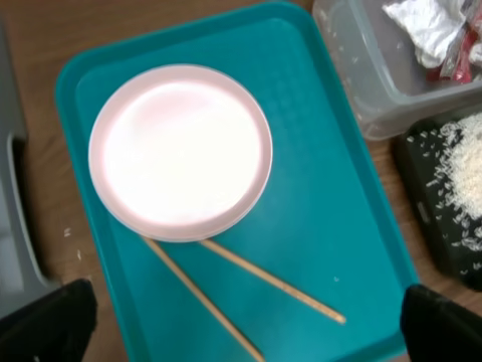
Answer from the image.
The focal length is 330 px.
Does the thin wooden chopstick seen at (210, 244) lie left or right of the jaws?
left
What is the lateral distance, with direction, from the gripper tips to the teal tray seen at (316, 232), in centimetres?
7.3 right
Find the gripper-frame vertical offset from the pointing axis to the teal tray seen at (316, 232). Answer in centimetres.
13.5 down
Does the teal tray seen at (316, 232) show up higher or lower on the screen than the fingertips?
higher
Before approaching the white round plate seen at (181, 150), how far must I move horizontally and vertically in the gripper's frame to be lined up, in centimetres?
7.4 left and 5.2 down
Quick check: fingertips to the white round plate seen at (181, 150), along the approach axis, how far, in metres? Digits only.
0.259
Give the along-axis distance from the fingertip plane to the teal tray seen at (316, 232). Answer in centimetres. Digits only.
22.7
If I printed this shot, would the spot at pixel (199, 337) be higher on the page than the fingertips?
no
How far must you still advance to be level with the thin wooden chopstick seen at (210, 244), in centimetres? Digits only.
20.9
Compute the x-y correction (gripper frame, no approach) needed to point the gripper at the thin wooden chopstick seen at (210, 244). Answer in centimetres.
4.2 left and 13.8 down
